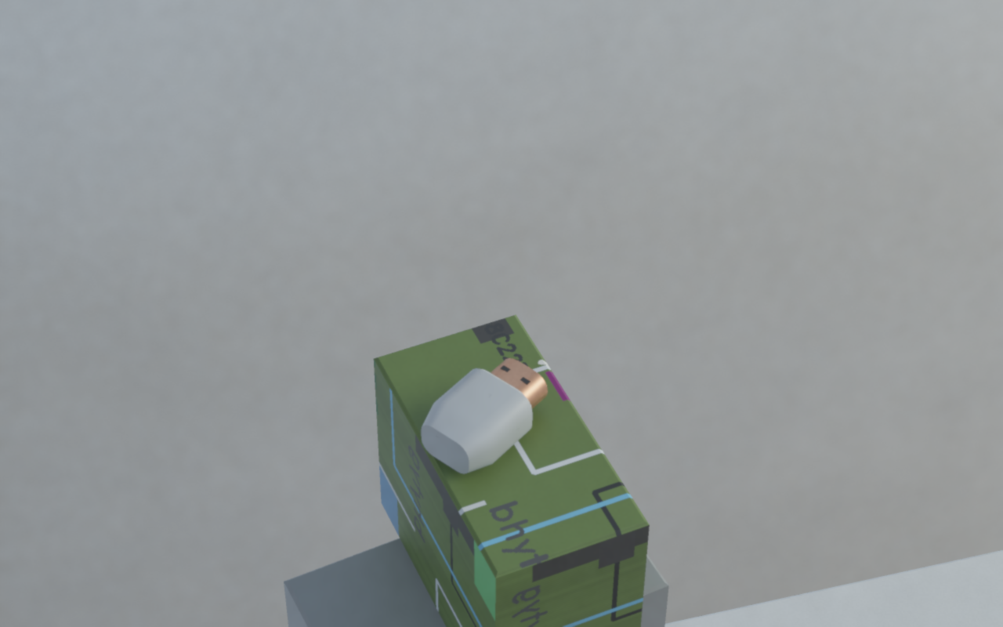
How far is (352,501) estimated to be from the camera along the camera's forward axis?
3.114 feet

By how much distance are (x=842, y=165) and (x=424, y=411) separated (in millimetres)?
471

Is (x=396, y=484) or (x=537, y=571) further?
(x=396, y=484)

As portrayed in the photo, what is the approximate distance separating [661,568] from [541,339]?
191mm

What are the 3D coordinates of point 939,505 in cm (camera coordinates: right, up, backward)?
(22.3, -9.8, -107.3)

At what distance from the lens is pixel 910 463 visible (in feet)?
3.418

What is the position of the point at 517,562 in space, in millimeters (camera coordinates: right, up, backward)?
(3, -50, -420)

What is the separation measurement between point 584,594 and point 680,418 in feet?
1.771

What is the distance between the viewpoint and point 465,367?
0.458 m

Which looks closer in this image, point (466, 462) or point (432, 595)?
point (466, 462)

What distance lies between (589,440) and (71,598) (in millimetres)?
553

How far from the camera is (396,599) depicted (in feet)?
1.563

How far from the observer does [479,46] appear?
0.788m

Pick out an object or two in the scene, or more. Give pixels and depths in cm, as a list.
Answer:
- plug (483,415): 43.2 cm

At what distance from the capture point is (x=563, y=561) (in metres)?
0.424

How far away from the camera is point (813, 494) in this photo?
1.038 meters

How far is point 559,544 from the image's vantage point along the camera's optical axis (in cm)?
42.3

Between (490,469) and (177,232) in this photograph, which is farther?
(177,232)
